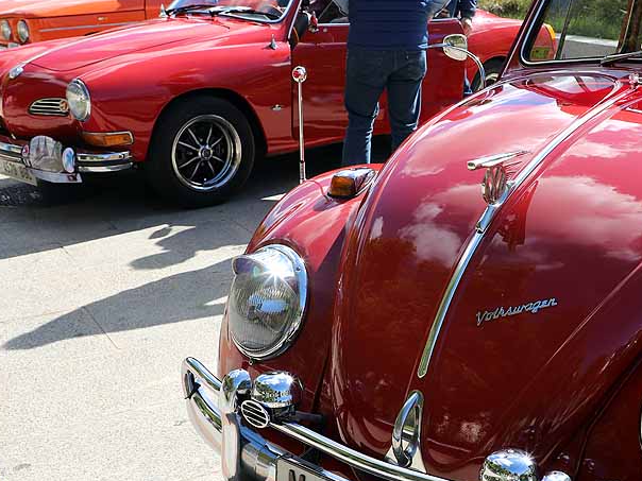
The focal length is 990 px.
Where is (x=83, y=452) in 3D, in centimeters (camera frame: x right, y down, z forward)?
(-88, 79, 375)

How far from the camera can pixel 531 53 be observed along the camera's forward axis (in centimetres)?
403

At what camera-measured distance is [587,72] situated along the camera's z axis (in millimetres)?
3600

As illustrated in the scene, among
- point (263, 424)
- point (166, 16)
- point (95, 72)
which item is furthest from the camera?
point (166, 16)

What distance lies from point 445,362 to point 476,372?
0.09m

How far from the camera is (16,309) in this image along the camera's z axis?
208 inches

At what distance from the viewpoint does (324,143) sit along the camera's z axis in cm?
756

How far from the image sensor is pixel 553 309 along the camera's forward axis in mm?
2314

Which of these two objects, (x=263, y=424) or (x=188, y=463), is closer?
(x=263, y=424)

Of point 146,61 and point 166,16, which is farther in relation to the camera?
point 166,16

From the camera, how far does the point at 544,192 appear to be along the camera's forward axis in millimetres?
2559

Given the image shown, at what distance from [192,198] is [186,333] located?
7.72 ft

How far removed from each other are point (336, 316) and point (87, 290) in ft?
10.2

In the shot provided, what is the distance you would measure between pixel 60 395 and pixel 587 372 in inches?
105

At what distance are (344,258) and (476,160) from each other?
46cm

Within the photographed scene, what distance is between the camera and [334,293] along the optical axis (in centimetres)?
278

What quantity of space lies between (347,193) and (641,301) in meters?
1.24

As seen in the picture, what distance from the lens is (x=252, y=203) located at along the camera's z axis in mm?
7195

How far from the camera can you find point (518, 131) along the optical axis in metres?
2.96

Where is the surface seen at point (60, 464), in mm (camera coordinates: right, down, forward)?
(-943, 818, 3674)

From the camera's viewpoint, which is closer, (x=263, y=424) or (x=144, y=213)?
(x=263, y=424)

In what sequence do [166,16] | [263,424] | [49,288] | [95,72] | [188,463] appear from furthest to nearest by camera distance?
[166,16], [95,72], [49,288], [188,463], [263,424]

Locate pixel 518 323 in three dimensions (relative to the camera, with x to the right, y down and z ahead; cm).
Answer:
(47, 20, 234)
